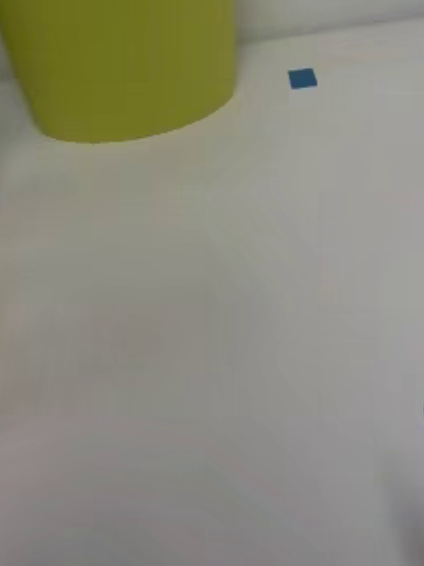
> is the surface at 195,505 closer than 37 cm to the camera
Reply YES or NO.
YES.
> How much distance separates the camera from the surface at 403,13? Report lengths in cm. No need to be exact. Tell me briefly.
From the viewpoint of this photo, the surface at 403,13 is 58 cm away.
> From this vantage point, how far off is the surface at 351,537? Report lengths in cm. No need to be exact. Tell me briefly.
The surface at 351,537 has a depth from the camera of 21 cm.
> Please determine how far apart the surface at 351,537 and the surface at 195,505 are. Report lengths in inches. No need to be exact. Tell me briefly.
The real-world distance between the surface at 351,537 and the surface at 195,505 is approximately 2 in.
